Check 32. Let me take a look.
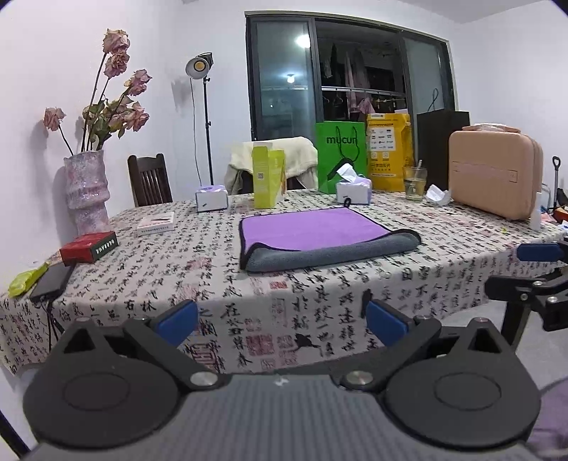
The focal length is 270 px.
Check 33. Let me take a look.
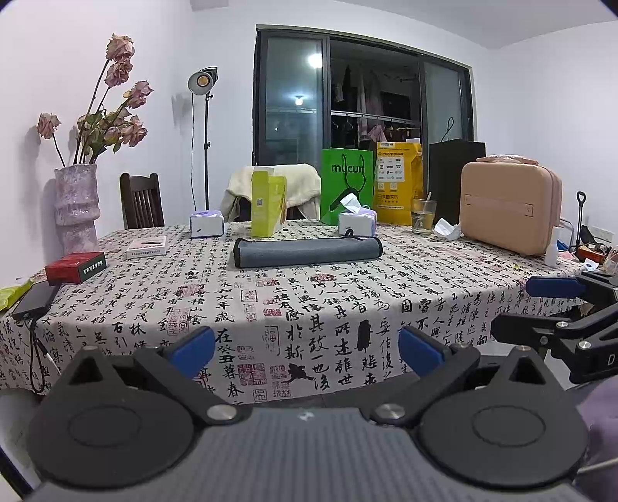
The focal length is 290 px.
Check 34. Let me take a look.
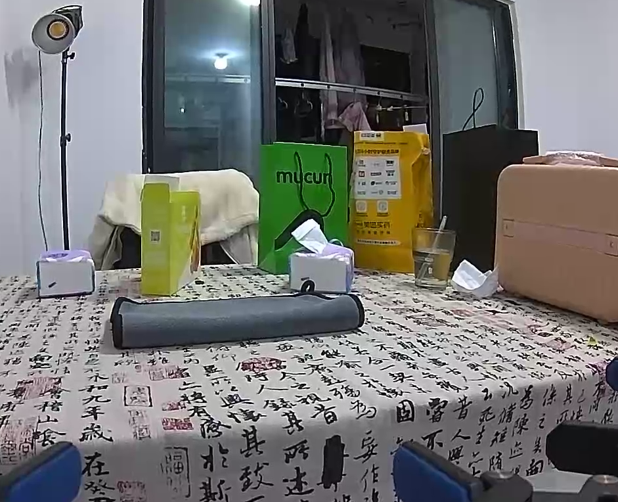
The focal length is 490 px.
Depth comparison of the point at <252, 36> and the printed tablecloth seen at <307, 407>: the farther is the point at <252, 36>.
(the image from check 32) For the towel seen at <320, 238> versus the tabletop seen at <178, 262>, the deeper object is the towel.
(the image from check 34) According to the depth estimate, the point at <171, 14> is 2.29 metres from the camera.
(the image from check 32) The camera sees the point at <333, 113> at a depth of 3.07 metres.
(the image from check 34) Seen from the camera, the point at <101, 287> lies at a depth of 0.83 metres.
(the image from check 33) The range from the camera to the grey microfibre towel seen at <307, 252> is 0.54 metres.
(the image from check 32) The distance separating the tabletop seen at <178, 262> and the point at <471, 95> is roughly 3.52 metres.
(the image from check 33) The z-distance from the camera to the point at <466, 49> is 2.27 metres.
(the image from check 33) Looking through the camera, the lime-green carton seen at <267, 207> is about 0.76 metres away.
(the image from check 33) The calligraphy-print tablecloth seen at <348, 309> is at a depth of 0.36 metres.
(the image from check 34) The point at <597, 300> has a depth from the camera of 0.66 metres.
